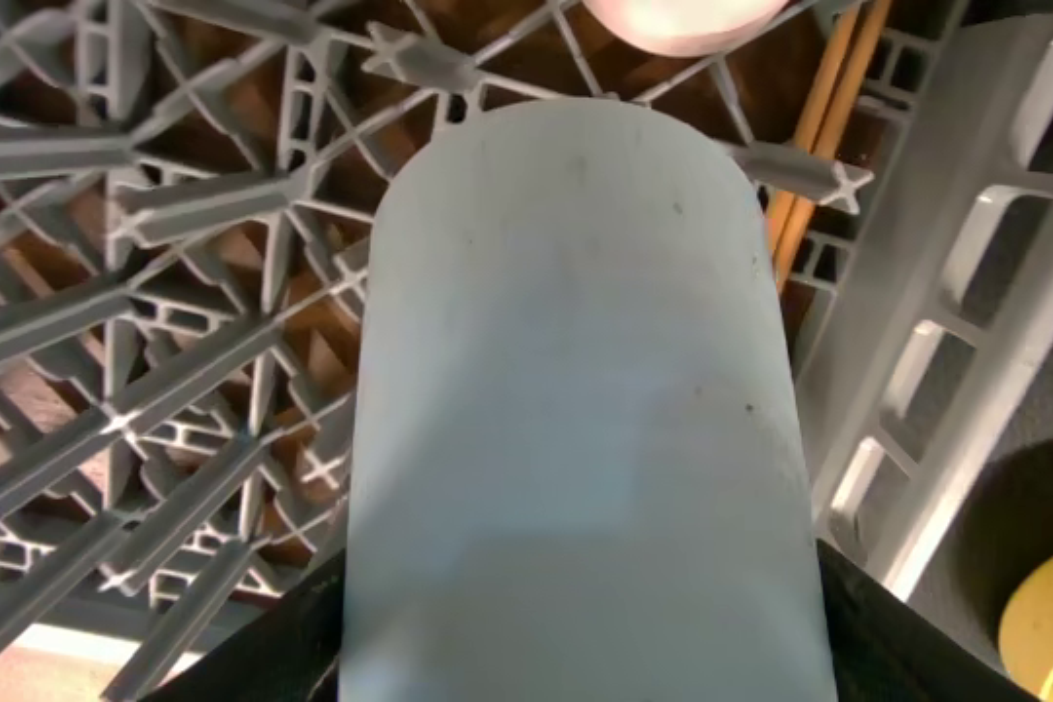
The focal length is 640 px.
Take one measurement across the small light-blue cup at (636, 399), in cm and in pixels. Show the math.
Actual size ~ 5.6 cm
Edge pixels: (357, 399), (794, 399)
Size in the image = 794 - 357 = 437 px
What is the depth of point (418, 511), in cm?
6.7
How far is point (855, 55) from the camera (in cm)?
19.7
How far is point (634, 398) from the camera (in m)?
0.069
